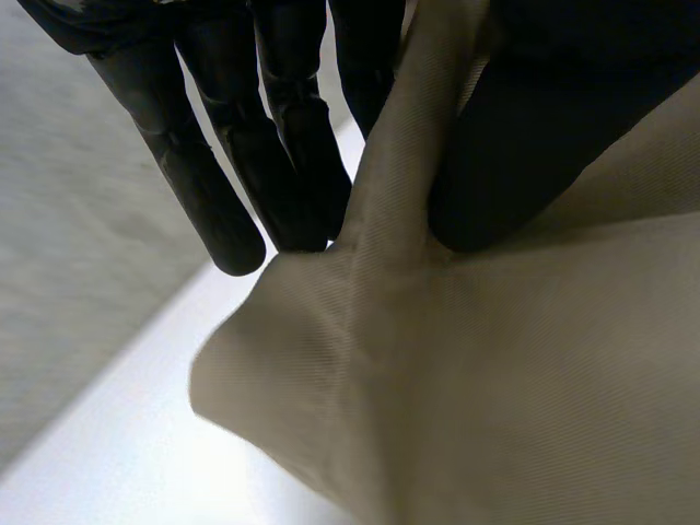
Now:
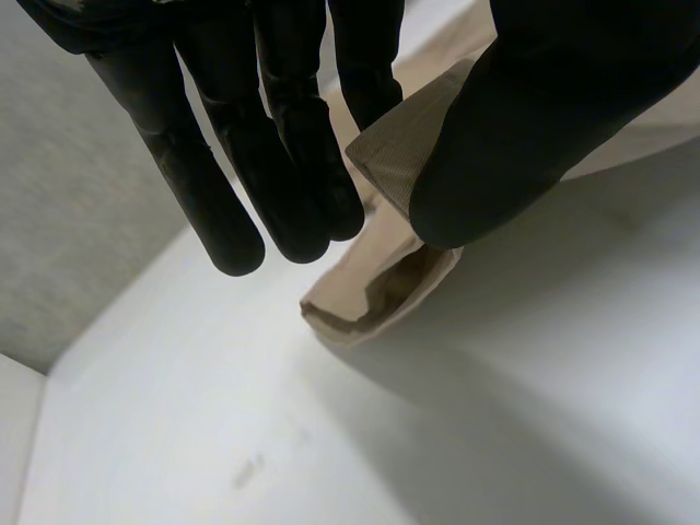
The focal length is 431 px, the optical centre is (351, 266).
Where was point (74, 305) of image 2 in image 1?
out of view
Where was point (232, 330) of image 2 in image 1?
out of view
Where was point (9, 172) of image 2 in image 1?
out of view
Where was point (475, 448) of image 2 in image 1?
out of view
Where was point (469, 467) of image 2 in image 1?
out of view
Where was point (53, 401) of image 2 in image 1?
out of view
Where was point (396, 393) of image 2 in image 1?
out of view
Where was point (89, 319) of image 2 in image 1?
out of view
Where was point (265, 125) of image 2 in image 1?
on the gripper
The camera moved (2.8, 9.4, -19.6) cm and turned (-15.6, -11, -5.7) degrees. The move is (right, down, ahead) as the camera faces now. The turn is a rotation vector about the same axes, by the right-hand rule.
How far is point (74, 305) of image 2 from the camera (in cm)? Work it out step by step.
Match in image 1: out of view, so can't triangulate
Depth by eye ~ 72.0 cm
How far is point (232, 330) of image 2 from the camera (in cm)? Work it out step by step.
Match in image 1: out of view, so can't triangulate
Depth by eye ~ 42.5 cm
